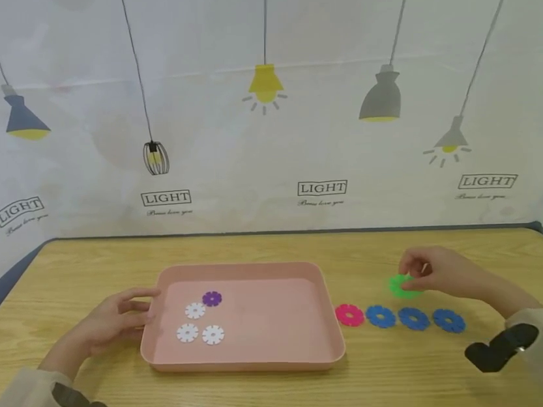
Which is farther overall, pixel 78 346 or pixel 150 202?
pixel 150 202

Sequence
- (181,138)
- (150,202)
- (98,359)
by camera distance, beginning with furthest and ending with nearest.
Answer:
(150,202), (181,138), (98,359)

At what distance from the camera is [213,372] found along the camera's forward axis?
43.1 cm

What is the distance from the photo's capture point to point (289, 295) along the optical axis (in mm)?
541

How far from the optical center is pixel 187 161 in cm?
56.0

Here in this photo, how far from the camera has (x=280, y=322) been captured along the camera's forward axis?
1.642ft

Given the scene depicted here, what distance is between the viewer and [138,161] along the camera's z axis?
54.4 cm

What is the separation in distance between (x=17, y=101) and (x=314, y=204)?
1.791 feet

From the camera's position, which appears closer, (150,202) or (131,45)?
(131,45)

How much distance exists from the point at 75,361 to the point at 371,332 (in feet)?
1.317

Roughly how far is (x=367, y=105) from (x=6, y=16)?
553mm

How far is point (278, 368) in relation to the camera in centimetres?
44.5

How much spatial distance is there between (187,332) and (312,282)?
22.3cm

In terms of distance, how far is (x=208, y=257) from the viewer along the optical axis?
617 millimetres

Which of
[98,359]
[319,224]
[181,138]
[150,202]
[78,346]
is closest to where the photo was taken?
[78,346]

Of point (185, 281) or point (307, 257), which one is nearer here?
point (185, 281)

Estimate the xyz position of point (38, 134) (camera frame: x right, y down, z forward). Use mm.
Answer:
(-390, -130, 501)

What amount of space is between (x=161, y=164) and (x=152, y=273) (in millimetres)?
224

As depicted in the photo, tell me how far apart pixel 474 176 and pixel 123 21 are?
0.646 m

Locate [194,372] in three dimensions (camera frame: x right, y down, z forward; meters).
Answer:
(-0.104, 0.254, 0.429)

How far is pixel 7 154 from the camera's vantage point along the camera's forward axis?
502 mm

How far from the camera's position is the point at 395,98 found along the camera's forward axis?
55.3cm

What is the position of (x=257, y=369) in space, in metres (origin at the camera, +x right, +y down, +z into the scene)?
(-0.020, 0.250, 0.443)
